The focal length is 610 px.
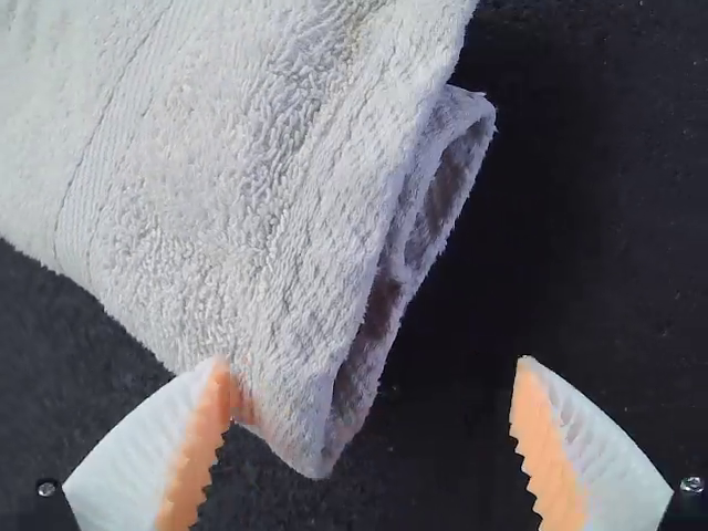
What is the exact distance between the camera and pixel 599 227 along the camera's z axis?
0.378ft

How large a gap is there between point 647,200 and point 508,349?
4.3 centimetres

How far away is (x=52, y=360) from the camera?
181 millimetres

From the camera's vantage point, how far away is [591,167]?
116 mm

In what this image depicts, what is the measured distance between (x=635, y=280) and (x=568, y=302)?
0.050ft

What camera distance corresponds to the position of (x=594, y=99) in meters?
0.116

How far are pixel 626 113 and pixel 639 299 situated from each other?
3.9 centimetres

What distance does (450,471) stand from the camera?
0.125 metres

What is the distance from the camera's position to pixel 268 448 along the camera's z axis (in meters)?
0.144

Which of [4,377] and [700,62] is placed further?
[4,377]

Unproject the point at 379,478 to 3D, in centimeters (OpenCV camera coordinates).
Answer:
(0.4, 4.5, 13.2)

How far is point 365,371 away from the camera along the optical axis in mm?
114

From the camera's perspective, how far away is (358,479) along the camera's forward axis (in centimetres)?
13.4

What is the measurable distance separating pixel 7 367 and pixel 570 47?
0.215 metres

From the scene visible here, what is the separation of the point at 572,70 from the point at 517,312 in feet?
0.177

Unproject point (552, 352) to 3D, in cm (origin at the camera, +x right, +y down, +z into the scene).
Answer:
(3.9, 1.5, 11.8)

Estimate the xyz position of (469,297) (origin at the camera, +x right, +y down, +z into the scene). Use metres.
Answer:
(0.022, 0.004, 0.126)

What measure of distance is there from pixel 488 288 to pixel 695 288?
4.5 cm

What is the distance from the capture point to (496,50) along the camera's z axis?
0.125 metres
